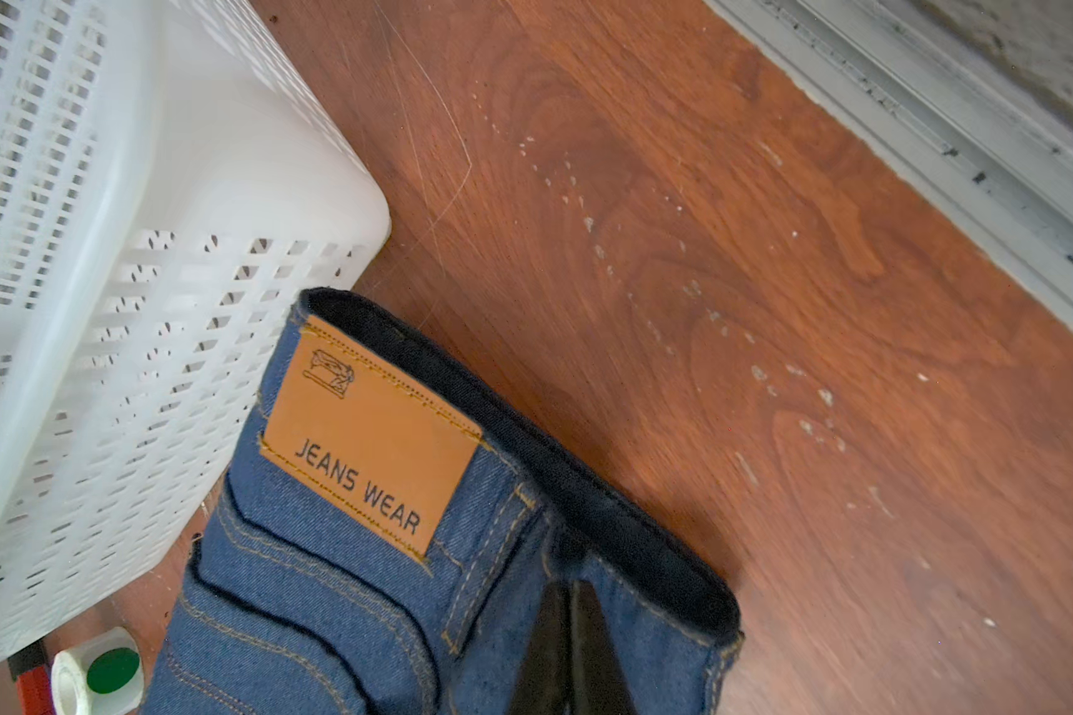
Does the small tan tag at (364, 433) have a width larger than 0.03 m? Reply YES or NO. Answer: YES
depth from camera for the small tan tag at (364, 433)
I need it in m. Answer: I'd say 0.132 m.
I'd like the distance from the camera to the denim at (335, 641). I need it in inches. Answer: Around 5.9 in.
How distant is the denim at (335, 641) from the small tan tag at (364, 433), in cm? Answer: Around 7.7 cm.
